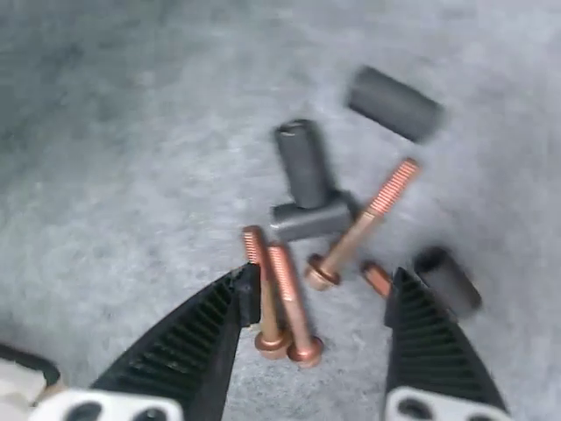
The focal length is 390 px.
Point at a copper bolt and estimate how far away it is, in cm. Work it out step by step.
Location: (322, 274)
Opposite edges: (313, 286), (395, 169)
Apparent size = sqrt((395 - 313)^2 + (286 - 169)^2) = 143 px
True size ≈ 6.8 cm
Distance = focal length * true size / apparent size = 390 * 6.8 / 143 = 18.5 cm
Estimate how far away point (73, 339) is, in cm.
23.0
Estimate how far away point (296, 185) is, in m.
0.17
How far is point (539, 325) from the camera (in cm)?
22.1
